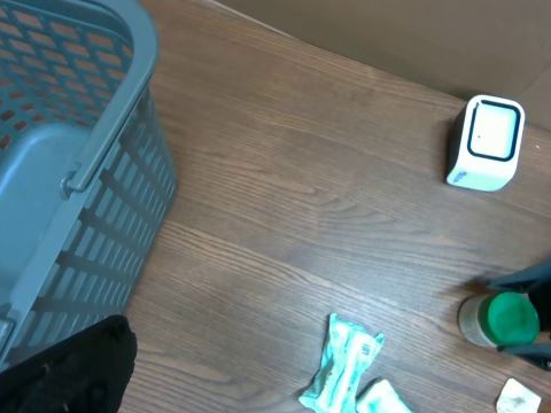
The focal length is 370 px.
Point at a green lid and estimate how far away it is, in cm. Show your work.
Pixel: (507, 314)
Endpoints: (479, 318), (537, 318)
Apparent span = 537 − 479 = 58 px
True span ≈ 7.2 cm
Distance = focal length × true span / apparent span = 370 × 7.2 / 58 = 45.9 cm
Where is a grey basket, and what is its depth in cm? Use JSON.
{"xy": [30, 103], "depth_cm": 48.7}
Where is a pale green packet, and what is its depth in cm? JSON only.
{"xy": [351, 349], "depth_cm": 47.6}
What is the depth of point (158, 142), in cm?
39.6
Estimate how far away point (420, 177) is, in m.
0.60
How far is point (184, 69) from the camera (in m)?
0.61
